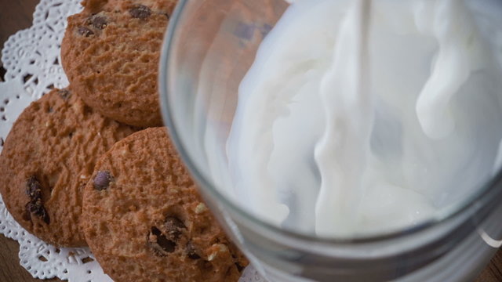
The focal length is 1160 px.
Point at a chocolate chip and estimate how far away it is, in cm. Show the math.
Location: (35, 200)
Endpoints: (30, 176), (45, 222)
Apparent size = √((45 − 30)² + (222 − 176)²) = 48 px
True size ≈ 1.5 cm
Distance = focal length × true size / apparent size = 1160 × 1.5 / 48 = 36.2 cm
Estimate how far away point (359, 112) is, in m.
0.301
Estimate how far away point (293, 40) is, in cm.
31.9
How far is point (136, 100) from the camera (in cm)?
35.4
